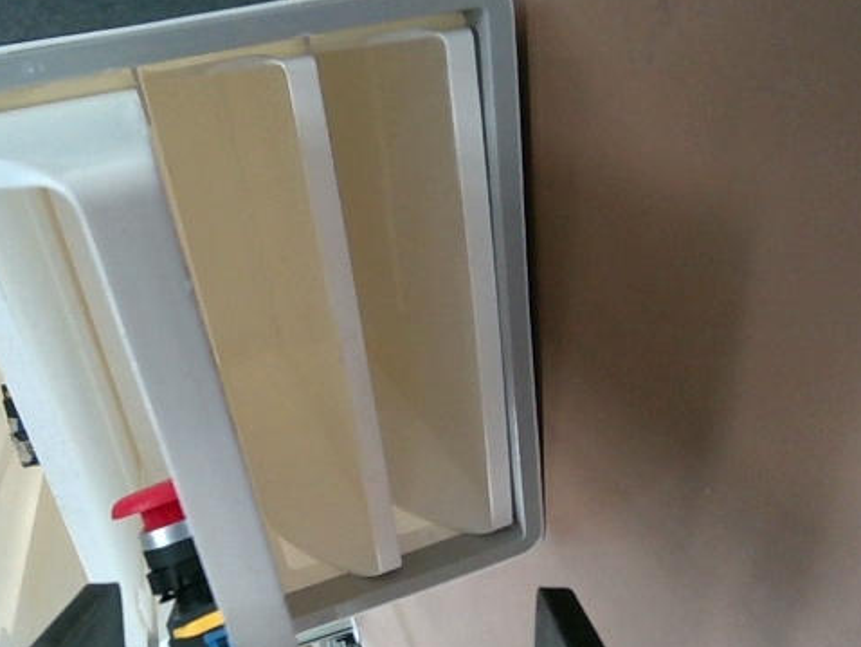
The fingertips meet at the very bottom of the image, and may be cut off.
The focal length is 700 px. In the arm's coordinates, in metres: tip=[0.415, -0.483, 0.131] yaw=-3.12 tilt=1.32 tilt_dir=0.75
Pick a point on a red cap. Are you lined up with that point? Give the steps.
Red cap: pixel (148, 501)
Going straight down, the gripper lands at: (797, 462)
Offset right in the picture: about -0.080 m
Offset up in the picture: about -0.040 m
Picture right, in the arm's axes = (cos(yaw), sin(yaw)) = (cos(-3.12), sin(-3.12)) = (-1.000, -0.022)
Picture up, in the arm's axes = (-sin(yaw), cos(yaw)) = (0.022, -1.000)
Move = offset right * picture right + offset up * picture up = -0.080 * (-1.000, -0.022) + (-0.040) * (0.022, -1.000) = (0.079, 0.042) m
Goal = tip + move = (0.415, -0.483) + (0.079, 0.042) = (0.494, -0.441) m
Distance to move = sqrt(0.079^2 + 0.042^2) = 0.089 m
Lined up (within 0.02 m)? 0.089 >= 0.02, so no
